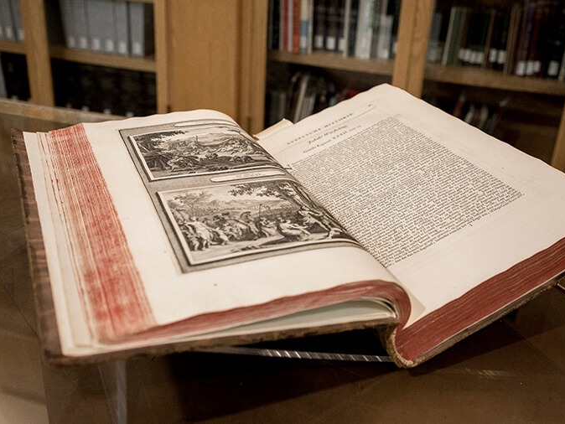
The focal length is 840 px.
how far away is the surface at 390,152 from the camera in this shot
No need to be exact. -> Around 38 inches.
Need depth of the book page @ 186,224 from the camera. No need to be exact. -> That's 29 inches.
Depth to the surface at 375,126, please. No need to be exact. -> Roughly 40 inches.
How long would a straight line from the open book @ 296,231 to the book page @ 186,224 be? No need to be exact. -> I'd say 4 inches.
